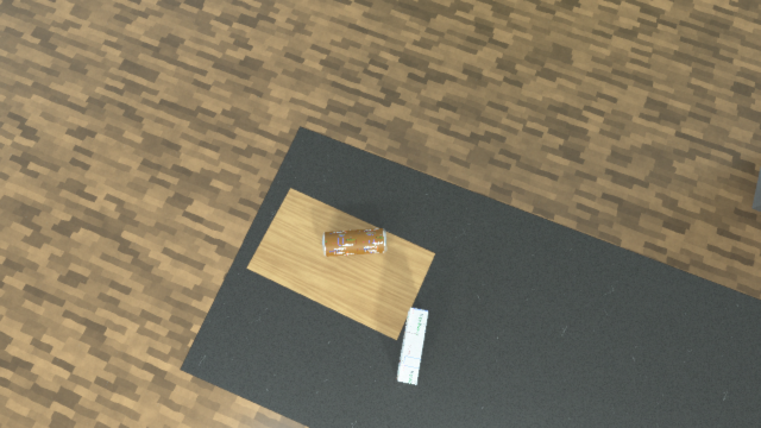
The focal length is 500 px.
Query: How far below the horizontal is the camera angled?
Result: ~74 deg
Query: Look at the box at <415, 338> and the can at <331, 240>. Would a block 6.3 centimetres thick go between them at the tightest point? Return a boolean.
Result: true
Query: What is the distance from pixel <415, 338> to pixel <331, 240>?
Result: ~26.5 centimetres
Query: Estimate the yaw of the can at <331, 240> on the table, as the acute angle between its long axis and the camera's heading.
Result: ~87 deg
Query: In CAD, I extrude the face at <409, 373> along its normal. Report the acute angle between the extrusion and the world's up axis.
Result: ~0 deg
